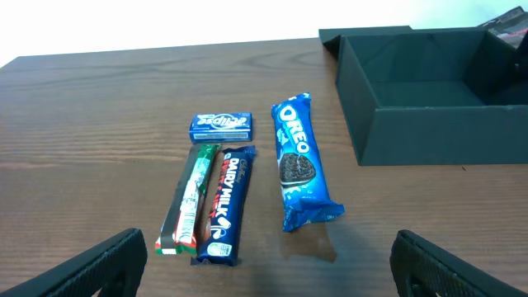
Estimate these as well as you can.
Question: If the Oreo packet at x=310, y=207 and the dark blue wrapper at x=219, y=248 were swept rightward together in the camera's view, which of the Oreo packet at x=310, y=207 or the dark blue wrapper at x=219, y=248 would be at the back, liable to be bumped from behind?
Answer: The dark blue wrapper.

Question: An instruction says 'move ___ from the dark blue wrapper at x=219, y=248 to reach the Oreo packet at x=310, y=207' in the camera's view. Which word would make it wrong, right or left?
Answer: Left.

